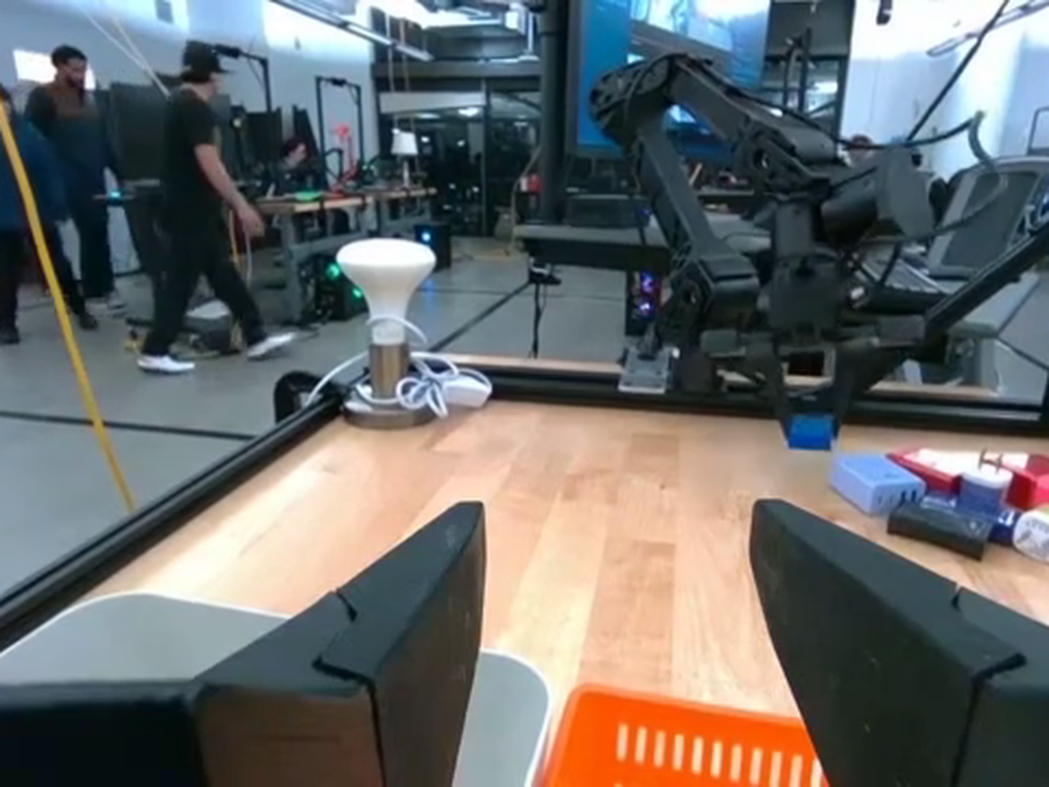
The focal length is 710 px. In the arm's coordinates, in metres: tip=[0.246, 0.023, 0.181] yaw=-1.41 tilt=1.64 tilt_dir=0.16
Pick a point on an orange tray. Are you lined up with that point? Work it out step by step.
Orange tray: pixel (658, 742)
Going straight down, the gripper lands: below the picture
Error right in the picture ~ 0.031 m
Error up in the picture ~ 0.111 m
Picture right, in the arm's axes = (cos(yaw), sin(yaw)) = (cos(-1.41), sin(-1.41)) = (0.160, -0.987)
Picture up, in the arm's axes = (-sin(yaw), cos(yaw)) = (0.987, 0.160)
Move = error right * picture right + error up * picture up = 0.031 * (0.160, -0.987) + 0.111 * (0.987, 0.160) = (0.115, -0.013) m
New position = tip + move = (0.246, 0.023) + (0.115, -0.013) = (0.361, 0.010) m
Length of the move = sqrt(0.115**2 + (-0.013)**2) = 0.116 m
Lined up (within 0.02 m)? 0.116 >= 0.02, so no
